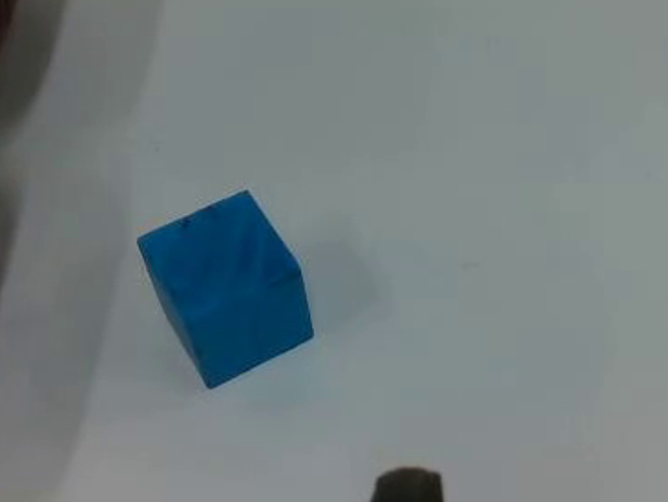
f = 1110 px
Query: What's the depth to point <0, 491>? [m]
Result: 0.439m
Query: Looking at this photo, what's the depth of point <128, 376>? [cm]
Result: 46.7cm
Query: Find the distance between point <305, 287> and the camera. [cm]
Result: 48.6cm
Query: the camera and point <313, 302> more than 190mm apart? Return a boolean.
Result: true
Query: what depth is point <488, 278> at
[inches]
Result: 18.9in
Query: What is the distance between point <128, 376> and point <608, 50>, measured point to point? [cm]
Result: 29.0cm
